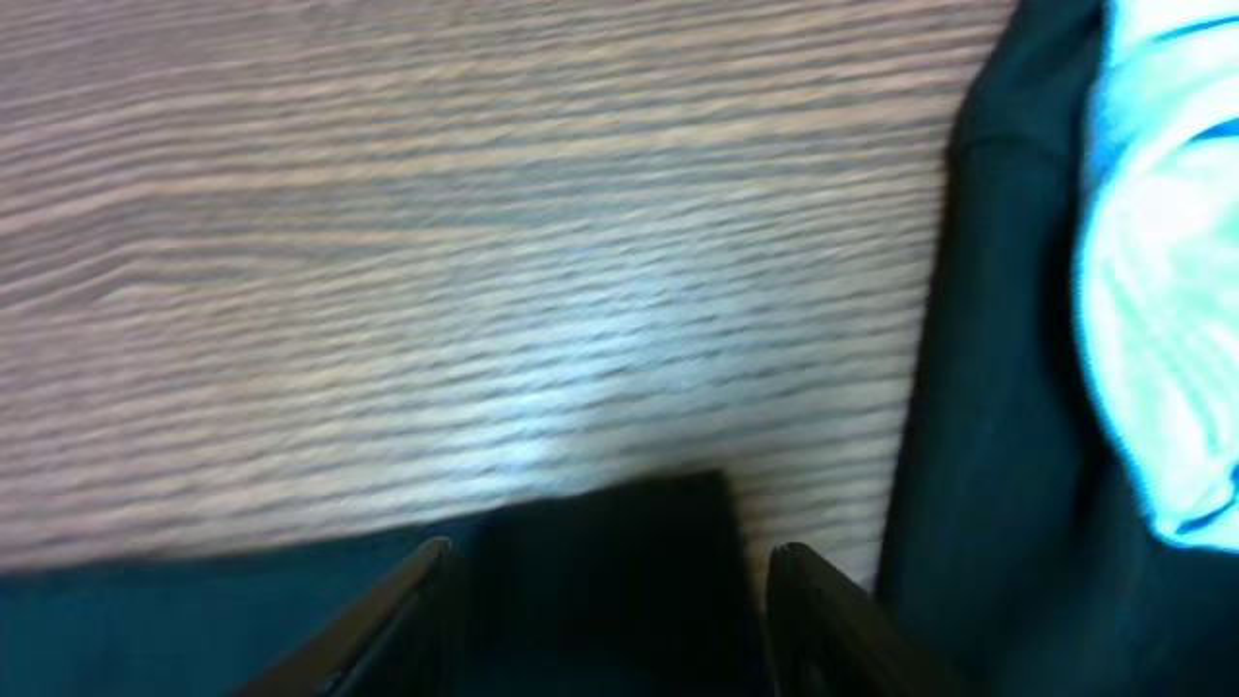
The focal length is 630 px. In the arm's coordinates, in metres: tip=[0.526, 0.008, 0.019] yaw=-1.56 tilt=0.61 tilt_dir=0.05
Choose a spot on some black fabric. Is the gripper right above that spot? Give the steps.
Black fabric: pixel (612, 612)
Where the gripper would land: (616, 552)
Error right in the picture ≈ -0.001 m
Error up in the picture ≈ -0.011 m
Picture right, in the arm's axes = (cos(yaw), sin(yaw)) = (cos(-1.56), sin(-1.56)) = (0.011, -1.000)
Picture up, in the arm's axes = (-sin(yaw), cos(yaw)) = (1.000, 0.011)
Move = error right × picture right + error up × picture up = -0.001 × (0.011, -1.000) + (-0.011) × (1.000, 0.011) = (-0.011, 0.001) m
Target = tip + move = (0.526, 0.008) + (-0.011, 0.001) = (0.515, 0.009) m
Length of the move = √((-0.011)² + 0.001²) = 0.011 m
Lined up (within 0.02 m)? 0.011 < 0.02, so yes
